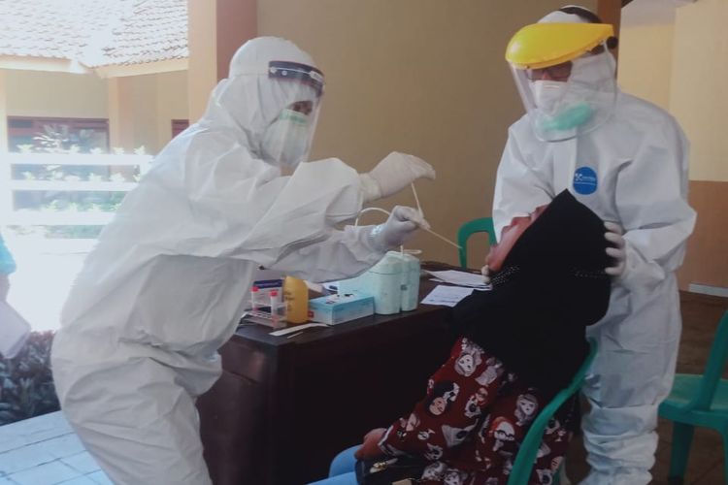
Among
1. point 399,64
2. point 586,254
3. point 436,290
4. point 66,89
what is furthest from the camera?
point 66,89

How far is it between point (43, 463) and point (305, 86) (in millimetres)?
1878

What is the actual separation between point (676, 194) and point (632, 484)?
26.9 inches

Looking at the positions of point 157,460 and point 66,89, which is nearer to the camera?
point 157,460

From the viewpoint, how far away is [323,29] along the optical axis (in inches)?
114

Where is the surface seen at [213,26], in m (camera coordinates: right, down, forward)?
(-0.57, -0.81, 2.57)

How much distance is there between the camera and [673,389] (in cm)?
223

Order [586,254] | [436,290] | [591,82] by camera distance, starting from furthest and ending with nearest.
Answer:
[436,290], [591,82], [586,254]

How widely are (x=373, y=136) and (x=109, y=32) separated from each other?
401cm

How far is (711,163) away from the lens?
569 cm

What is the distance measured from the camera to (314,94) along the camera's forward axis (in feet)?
5.18

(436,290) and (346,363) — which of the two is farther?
(436,290)

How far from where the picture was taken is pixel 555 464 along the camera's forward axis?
1313 millimetres

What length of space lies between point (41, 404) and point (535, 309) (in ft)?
8.49

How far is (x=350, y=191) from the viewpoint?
134 centimetres

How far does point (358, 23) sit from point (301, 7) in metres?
0.33

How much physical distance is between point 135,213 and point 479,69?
265 cm

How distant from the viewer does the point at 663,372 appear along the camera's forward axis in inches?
65.7

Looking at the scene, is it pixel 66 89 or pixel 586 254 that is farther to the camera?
pixel 66 89

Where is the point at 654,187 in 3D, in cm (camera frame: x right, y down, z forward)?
(68, -13, 160)

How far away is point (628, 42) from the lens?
7.00 m

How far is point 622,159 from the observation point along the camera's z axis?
5.32ft

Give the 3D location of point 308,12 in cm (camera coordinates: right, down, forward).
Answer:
(-23, -96, 284)
